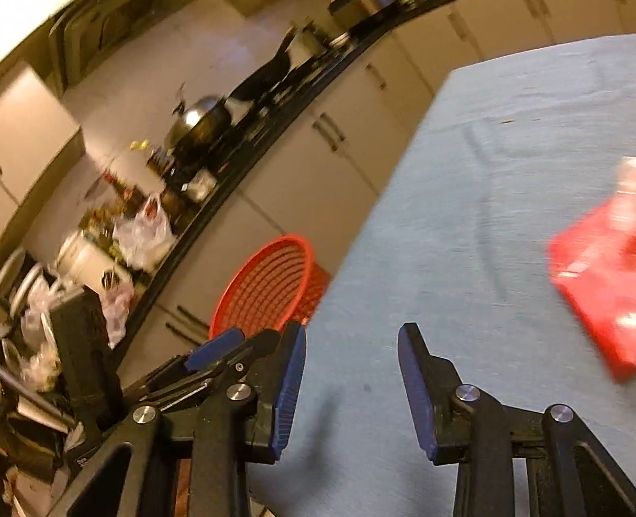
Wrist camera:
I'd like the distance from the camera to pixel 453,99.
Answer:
In camera coordinates, pixel 453,99 has a depth of 42.4 centimeters.
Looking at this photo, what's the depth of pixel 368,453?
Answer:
The camera depth at pixel 368,453 is 19.1 centimeters.
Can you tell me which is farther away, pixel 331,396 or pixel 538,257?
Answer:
Checking pixel 331,396 against pixel 538,257, the farther from the camera turns out to be pixel 331,396.
